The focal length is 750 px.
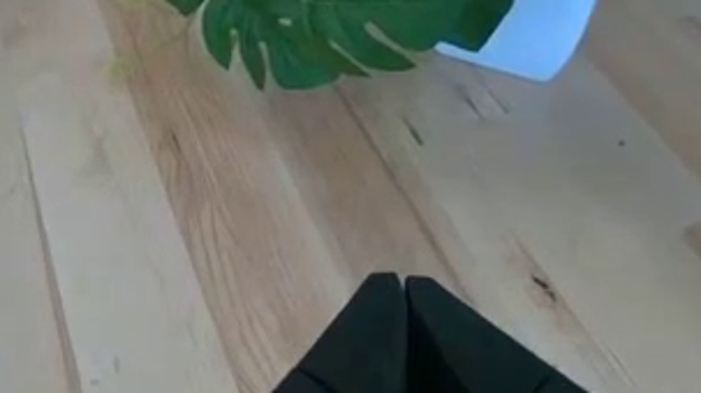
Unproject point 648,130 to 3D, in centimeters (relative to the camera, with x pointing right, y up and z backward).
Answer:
(11.1, 2.5, -28.2)

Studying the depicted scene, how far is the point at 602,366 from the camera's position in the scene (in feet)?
0.749

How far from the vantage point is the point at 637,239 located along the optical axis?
255 millimetres

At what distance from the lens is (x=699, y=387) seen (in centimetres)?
22.4

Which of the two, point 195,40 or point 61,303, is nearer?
point 61,303

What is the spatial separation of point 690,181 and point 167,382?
0.190 metres

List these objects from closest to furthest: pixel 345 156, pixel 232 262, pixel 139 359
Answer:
pixel 139 359, pixel 232 262, pixel 345 156

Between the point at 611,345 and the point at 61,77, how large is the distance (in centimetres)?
23.3

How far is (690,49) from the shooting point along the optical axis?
308 millimetres

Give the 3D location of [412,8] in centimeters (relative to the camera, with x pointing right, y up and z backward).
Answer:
(1.7, 5.2, -20.8)

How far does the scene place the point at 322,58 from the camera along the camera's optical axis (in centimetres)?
22.9

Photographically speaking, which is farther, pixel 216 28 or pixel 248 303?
pixel 216 28

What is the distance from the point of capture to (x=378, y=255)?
0.253m

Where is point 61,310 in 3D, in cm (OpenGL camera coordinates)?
(-9.4, -3.7, -24.3)

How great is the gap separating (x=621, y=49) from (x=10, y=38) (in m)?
0.260

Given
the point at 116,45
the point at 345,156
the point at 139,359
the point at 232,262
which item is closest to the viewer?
the point at 139,359

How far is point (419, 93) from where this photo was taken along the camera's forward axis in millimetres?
297

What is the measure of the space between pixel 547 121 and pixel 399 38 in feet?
0.322

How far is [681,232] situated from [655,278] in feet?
0.071

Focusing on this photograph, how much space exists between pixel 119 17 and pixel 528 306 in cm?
21.5

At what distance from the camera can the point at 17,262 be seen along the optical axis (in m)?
0.255

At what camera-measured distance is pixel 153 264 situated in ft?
0.830
